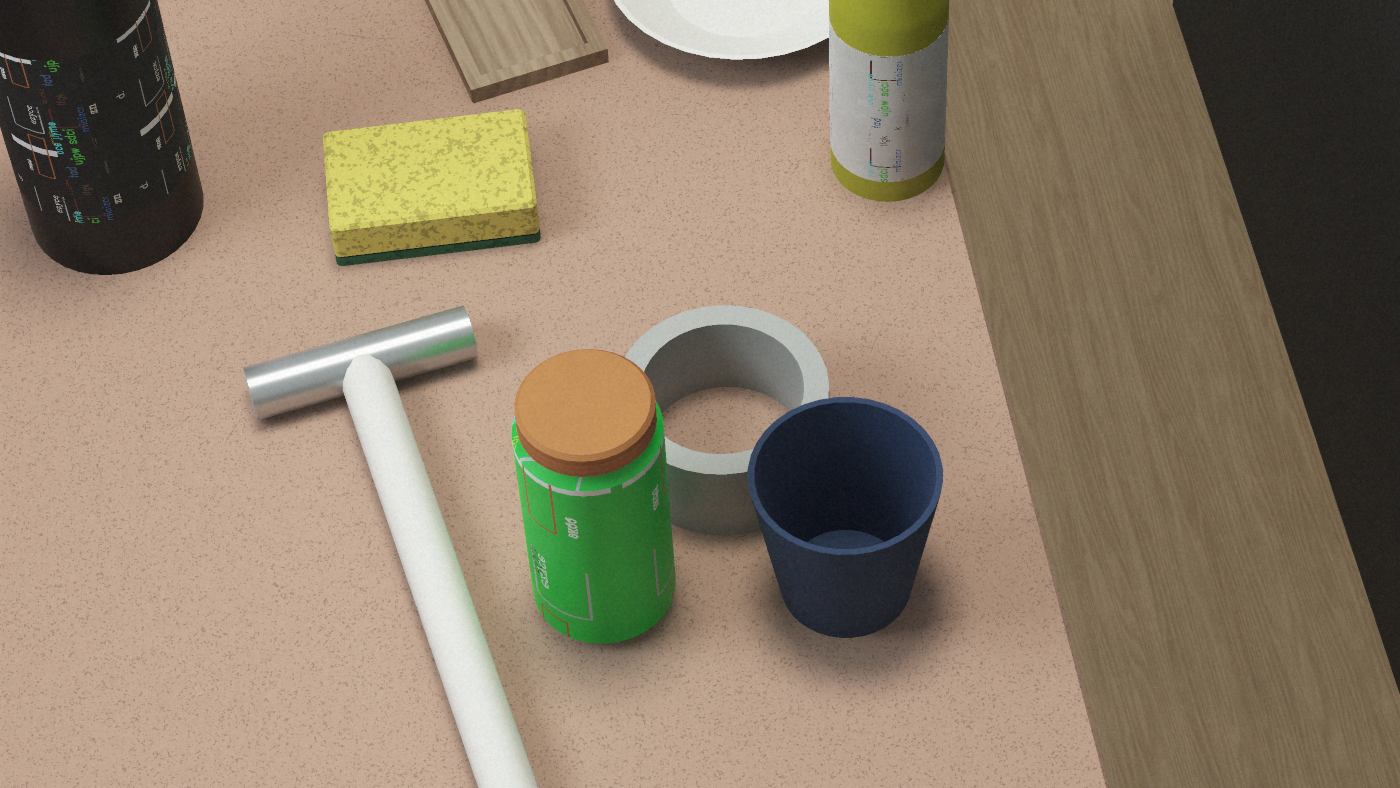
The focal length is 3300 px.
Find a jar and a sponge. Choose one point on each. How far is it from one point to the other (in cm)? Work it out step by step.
Jar: pixel (594, 495), depth: about 140.5 cm
Sponge: pixel (430, 187), depth: about 163.5 cm
Offset in the image plane: about 17.0 cm
Depth offset = 163.5 - 140.5 = 23.0 cm
Straight-line distance = sqrt(offset in the image plane^2 + depth offset^2) = sqrt(17.0^2 + 23.0^2) = 28.6 cm
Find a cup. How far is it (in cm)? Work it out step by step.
Position in the image: (845, 502)
Opposite edges: (821, 399), (890, 622)
Span in the image = sqrt((890 - 821)^2 + (622 - 399)^2) = 233 px
Physical span: about 10.6 cm
Distance from the camera = focal length * physical span / span in the image = 3300 * 10.6 / 233 = 150.1 cm
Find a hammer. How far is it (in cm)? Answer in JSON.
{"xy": [412, 510], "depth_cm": 152.1}
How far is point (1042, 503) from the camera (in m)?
2.404
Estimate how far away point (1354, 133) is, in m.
2.206
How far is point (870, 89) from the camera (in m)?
1.594
